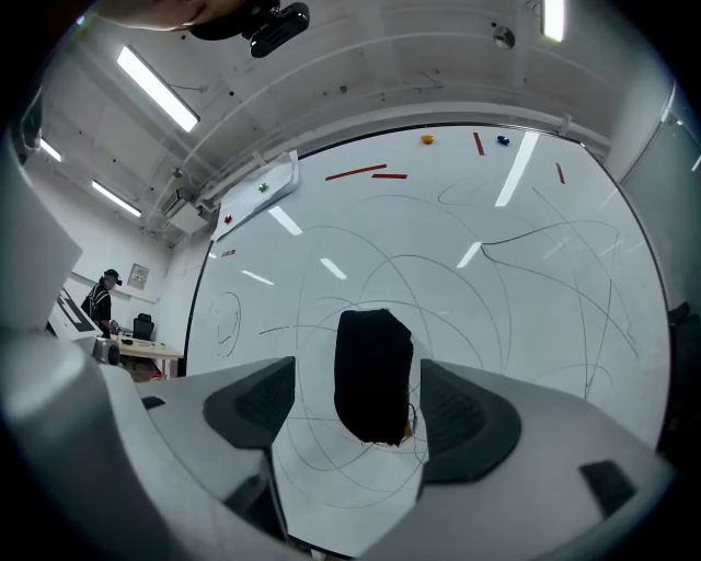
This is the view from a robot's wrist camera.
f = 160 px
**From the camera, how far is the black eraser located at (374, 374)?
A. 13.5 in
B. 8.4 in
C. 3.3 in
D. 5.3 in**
D

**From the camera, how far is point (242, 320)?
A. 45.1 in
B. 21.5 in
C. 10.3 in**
C

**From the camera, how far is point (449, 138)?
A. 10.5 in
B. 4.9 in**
A

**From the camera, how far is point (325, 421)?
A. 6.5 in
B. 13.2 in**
A

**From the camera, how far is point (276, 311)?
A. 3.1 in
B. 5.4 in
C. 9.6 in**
C

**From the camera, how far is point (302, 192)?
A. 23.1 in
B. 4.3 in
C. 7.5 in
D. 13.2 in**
D

